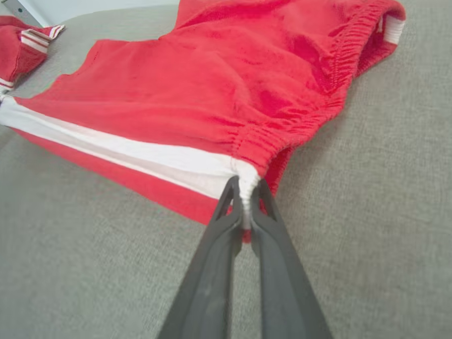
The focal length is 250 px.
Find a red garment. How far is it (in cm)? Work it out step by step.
Pixel: (269, 83)
Edges: (90, 168), (396, 2)
Size in pixels = √((396 - 90)² + (168 - 2)²) = 348 px
Actual size ≈ 23.8 cm
Depth = focal length · actual size / size in pixels = 250 · 23.8 / 348 = 17.1 cm
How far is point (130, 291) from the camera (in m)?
0.139
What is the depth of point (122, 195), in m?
0.171
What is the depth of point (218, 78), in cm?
18.6
